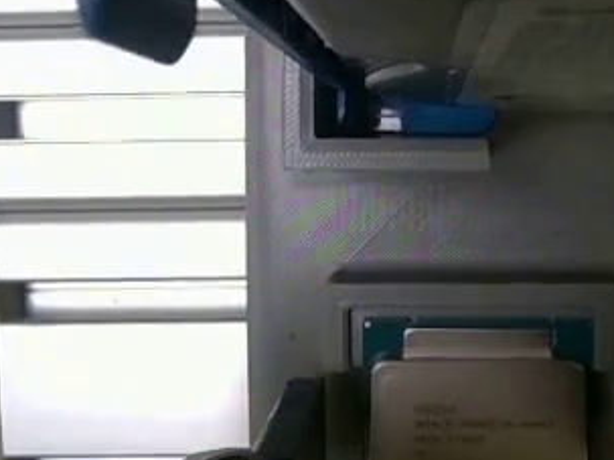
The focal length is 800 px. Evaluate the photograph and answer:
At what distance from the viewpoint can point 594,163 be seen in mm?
155

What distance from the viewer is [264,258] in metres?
0.168

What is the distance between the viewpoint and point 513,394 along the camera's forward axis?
0.150m

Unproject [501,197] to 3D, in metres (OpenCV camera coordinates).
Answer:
(0.039, -0.007, 0.159)

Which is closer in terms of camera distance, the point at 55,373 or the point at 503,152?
the point at 503,152

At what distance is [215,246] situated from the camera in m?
0.178

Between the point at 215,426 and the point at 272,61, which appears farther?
the point at 215,426

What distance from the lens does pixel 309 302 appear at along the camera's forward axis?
0.168m

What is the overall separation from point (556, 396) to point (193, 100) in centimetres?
9.7

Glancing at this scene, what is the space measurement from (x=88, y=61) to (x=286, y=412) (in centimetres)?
9.0

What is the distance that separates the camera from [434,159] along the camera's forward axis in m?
0.122

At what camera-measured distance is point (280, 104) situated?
163 millimetres

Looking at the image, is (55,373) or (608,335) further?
(55,373)

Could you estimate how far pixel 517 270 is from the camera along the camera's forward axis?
160 millimetres

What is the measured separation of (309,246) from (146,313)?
0.042 m

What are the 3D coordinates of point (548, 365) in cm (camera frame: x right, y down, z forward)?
(4.6, 2.6, 15.0)

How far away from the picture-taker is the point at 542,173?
0.514 ft

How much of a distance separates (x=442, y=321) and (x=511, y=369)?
16mm

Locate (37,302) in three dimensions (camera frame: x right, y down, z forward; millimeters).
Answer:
(-60, 16, 189)

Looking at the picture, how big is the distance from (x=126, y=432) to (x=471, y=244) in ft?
0.291

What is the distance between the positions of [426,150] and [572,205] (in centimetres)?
4.9
